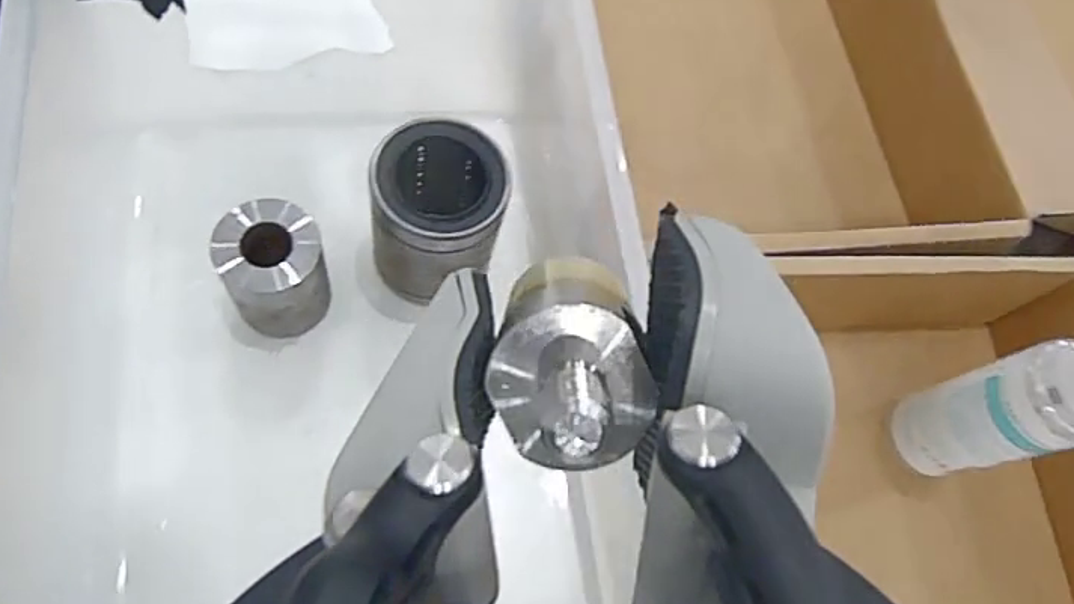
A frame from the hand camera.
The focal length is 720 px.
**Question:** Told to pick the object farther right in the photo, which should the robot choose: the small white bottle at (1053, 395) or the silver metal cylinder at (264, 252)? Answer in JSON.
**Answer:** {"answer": "the small white bottle"}

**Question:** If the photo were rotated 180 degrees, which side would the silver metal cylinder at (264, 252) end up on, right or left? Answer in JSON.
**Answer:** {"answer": "right"}

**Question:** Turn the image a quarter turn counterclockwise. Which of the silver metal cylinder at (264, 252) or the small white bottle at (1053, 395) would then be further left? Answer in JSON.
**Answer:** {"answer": "the silver metal cylinder"}

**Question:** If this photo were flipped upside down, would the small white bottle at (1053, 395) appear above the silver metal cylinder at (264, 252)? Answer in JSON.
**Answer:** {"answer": "yes"}

